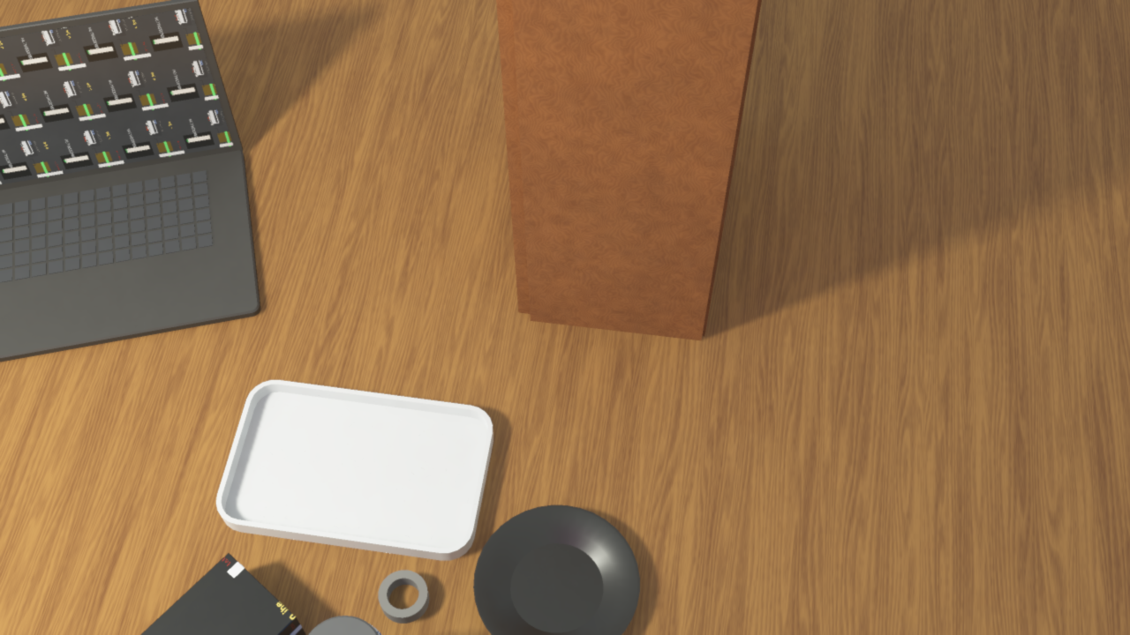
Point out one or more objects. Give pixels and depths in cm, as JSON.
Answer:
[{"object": "tray", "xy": [357, 470], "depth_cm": 139.1}, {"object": "laptop", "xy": [118, 182], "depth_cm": 157.6}]

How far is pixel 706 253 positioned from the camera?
1.323 metres

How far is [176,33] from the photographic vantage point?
4.802 ft

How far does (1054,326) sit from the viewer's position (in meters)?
1.479

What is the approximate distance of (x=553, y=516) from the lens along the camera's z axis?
135.0 cm

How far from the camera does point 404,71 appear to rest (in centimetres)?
167.8

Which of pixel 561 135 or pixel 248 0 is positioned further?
pixel 248 0

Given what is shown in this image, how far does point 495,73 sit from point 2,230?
2.041ft

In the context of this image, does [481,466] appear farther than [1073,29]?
No

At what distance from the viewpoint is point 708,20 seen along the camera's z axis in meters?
1.043

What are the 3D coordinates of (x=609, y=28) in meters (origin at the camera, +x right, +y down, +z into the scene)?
(0.036, -0.234, 1.067)

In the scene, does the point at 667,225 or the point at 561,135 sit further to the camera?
the point at 667,225

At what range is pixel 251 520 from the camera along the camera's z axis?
1.363 m

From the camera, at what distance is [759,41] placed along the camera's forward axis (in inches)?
66.95

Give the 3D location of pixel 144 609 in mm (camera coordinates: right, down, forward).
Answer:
(-421, 293, 1318)

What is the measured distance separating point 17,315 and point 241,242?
10.22 inches

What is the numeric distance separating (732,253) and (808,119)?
22.6 cm

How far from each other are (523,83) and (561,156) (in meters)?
0.102
